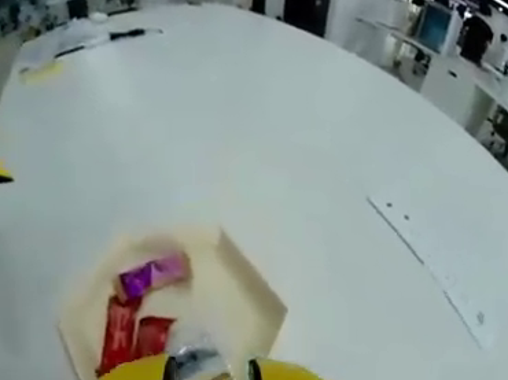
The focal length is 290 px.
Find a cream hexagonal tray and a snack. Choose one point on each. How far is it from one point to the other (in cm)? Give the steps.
Cream hexagonal tray: pixel (227, 299), depth ≈ 29.5 cm
Snack: pixel (169, 270), depth ≈ 29.7 cm
Offset in the image plane ≈ 6.6 cm
Depth offset = 29.7 − 29.5 = 0.2 cm
Straight-line distance = √(offset in the image plane² + depth offset²) = √(6.6² + 0.2²) = 6.6 cm
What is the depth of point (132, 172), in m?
0.418
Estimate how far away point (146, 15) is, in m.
1.155
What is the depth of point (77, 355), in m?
0.249
